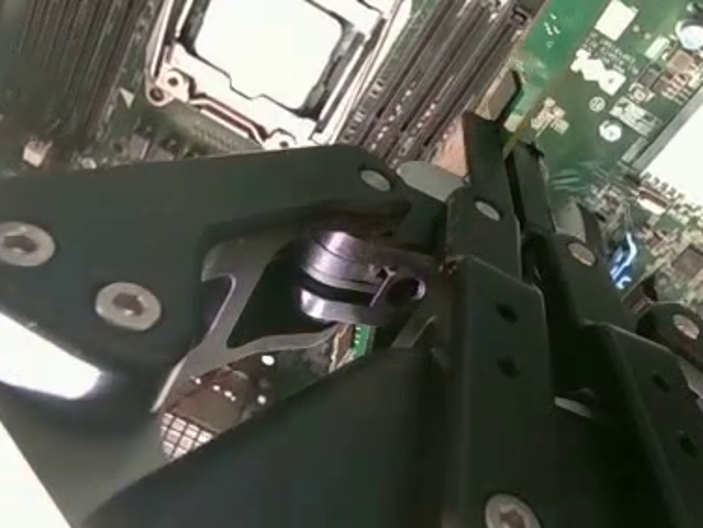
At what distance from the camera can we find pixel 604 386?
0.316 feet

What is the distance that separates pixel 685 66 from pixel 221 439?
21.8 cm

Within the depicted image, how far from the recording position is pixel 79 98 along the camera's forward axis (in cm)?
29.5

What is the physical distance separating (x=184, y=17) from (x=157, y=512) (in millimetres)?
227

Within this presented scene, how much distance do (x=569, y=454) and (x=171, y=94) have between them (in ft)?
0.770

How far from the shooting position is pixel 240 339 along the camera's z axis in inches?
4.20

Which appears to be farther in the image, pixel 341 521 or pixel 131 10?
pixel 131 10

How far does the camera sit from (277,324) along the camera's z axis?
11.1 cm

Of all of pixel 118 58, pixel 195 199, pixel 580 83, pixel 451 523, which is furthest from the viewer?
pixel 118 58

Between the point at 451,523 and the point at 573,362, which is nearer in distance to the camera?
the point at 451,523

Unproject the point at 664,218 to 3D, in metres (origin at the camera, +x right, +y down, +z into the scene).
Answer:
(0.120, -0.017, 0.273)

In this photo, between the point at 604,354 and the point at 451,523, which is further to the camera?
the point at 604,354

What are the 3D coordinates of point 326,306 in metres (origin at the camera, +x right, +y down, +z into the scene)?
(-0.004, 0.006, 0.115)

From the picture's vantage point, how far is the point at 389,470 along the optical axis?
0.250 feet

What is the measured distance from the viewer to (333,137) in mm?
279

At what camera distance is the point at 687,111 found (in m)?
0.241

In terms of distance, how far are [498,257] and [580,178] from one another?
175mm

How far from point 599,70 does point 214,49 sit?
0.136m

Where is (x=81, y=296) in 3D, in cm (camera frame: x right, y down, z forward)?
(-2.6, 0.3, 7.7)

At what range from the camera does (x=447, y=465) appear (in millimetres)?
70

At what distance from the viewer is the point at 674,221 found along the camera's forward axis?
0.273 m

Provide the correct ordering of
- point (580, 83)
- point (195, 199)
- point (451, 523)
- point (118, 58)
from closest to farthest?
1. point (451, 523)
2. point (195, 199)
3. point (580, 83)
4. point (118, 58)

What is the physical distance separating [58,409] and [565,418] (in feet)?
0.191
